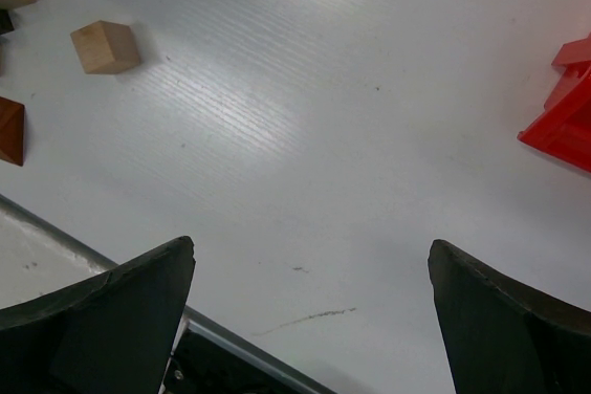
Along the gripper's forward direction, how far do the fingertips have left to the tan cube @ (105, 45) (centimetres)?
18.8 cm along the approach axis.
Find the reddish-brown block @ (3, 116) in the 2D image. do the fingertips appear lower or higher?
In the 2D image, the fingertips appear lower than the reddish-brown block @ (3, 116).
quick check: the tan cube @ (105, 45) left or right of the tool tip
The answer is left.
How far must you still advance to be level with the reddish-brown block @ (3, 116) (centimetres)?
19.3 cm along the approach axis.
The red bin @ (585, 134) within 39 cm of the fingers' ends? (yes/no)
yes
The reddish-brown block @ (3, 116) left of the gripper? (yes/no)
yes
